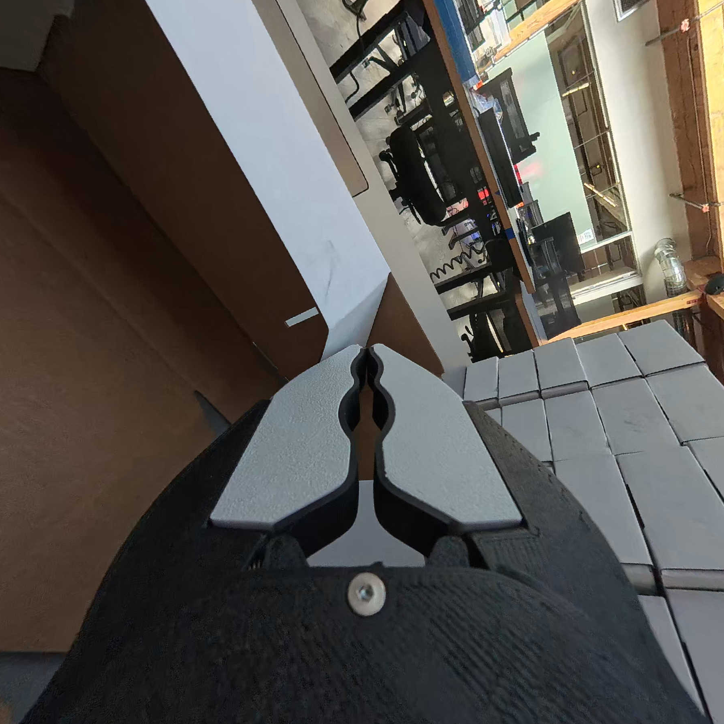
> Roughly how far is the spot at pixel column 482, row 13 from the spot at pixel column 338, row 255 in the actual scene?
Approx. 399.2 cm
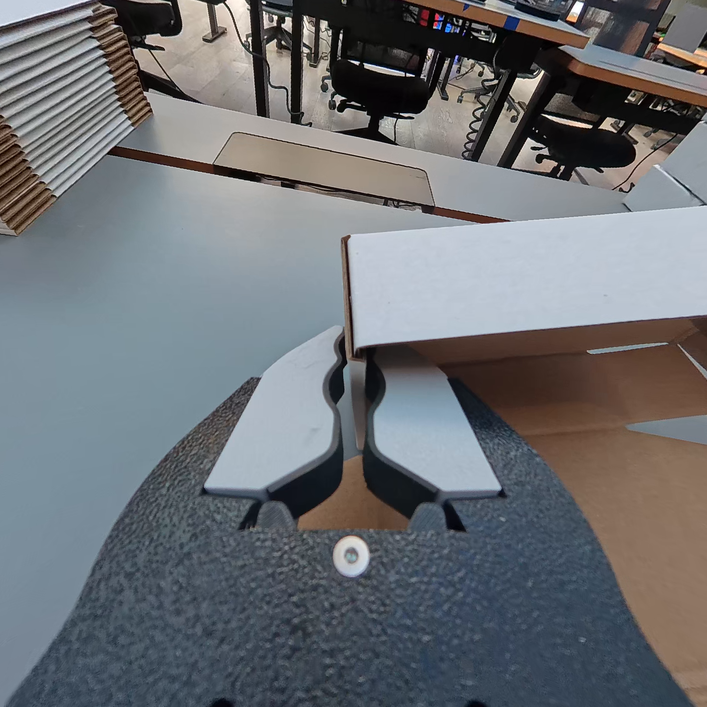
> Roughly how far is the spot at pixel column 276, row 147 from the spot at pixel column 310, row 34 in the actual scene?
Approx. 484.4 cm
